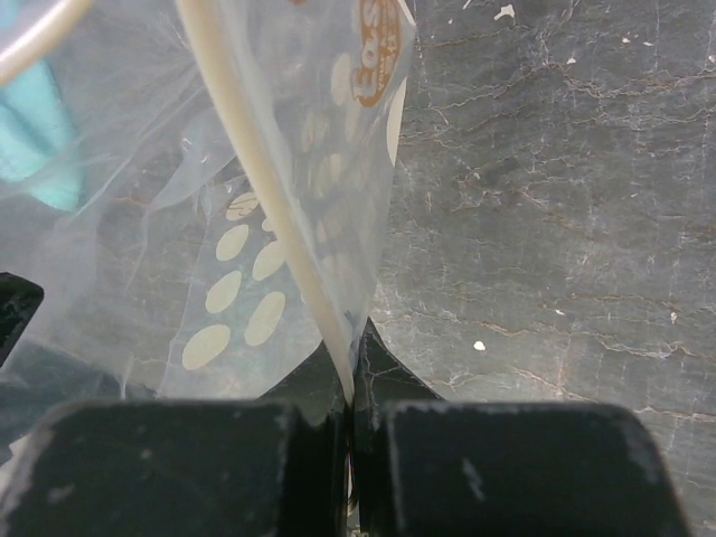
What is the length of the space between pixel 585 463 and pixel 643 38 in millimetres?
270

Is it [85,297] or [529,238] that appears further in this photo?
[85,297]

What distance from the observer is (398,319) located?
0.310m

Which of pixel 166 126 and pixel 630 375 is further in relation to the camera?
pixel 166 126

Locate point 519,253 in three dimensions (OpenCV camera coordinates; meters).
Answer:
(0.100, -0.010, 0.270)

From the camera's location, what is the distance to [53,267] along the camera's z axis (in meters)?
0.439

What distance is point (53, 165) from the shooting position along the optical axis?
38.4cm

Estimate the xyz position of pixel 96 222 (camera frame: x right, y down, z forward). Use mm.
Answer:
(-242, -44, 401)

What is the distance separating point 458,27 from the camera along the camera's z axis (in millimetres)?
255

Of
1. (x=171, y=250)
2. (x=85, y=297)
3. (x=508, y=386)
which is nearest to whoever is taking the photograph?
(x=508, y=386)

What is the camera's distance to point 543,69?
244 mm

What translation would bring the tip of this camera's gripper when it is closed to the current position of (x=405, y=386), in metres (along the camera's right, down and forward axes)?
(0.011, 0.006, -0.064)

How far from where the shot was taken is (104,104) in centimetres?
36.8

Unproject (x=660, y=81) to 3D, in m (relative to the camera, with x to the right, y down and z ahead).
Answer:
(0.158, -0.099, 0.226)

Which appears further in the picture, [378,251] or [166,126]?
[166,126]

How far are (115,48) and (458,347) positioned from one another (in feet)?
1.169

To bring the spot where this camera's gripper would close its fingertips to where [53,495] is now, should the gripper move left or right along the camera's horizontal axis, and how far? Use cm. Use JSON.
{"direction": "left", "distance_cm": 1.9}

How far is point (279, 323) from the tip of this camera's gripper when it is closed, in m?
0.210

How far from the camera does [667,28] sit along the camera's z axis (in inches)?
8.67

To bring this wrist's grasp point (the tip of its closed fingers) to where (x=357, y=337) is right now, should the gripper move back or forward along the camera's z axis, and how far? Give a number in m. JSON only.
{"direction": "back", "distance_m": 0.032}

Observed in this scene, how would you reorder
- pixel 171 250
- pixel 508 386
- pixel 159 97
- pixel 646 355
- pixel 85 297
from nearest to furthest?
pixel 646 355 → pixel 508 386 → pixel 159 97 → pixel 171 250 → pixel 85 297

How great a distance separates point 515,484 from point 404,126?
271mm

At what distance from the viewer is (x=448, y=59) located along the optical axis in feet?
0.857

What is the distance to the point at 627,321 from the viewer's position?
25.6 centimetres

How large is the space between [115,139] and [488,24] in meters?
0.309

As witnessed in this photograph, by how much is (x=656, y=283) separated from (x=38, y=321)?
56.3 centimetres

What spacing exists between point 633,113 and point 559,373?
6.20 inches
